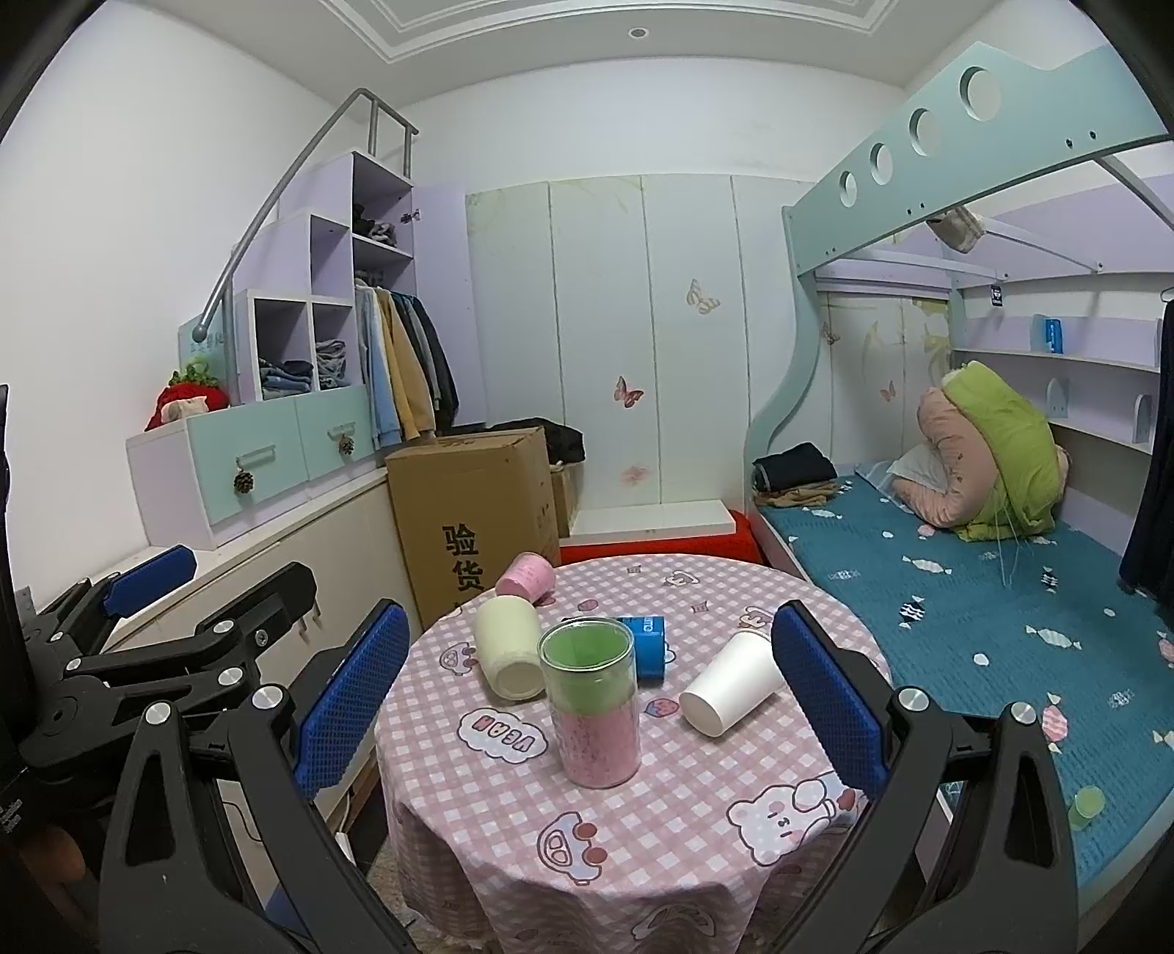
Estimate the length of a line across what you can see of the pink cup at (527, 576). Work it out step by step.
True size ≈ 7.3 cm
Opposite edges: (505, 571), (554, 584)
Size in pixels = √((554 - 505)² + (584 - 571)²) = 51 px
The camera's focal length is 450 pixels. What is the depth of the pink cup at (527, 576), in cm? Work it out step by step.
Distance from the camera = focal length × true size / size in pixels = 450 × 7.3 / 51 = 64.4 cm
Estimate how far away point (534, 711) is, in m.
0.409
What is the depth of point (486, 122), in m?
1.628
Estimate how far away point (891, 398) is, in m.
1.737
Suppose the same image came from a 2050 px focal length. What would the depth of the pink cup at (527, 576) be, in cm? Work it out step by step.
Distance from the camera = focal length × true size / size in pixels = 2050 × 7.3 / 51 = 293.4 cm
